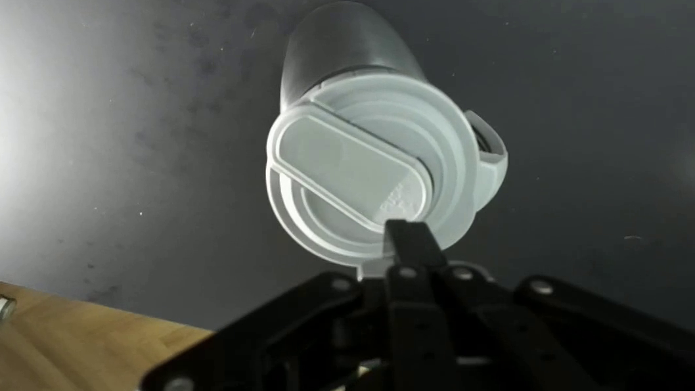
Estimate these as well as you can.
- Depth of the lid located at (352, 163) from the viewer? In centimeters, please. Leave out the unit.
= 19.2
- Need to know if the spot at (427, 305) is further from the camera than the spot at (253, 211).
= no
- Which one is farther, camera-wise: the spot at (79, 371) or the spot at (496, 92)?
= spot at (79, 371)
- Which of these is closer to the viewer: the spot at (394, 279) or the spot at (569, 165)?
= spot at (394, 279)
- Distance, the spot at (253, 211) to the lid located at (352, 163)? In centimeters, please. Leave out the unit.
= 29.6
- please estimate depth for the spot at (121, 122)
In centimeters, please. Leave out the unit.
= 42.1
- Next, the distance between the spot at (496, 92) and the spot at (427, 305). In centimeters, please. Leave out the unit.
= 36.4
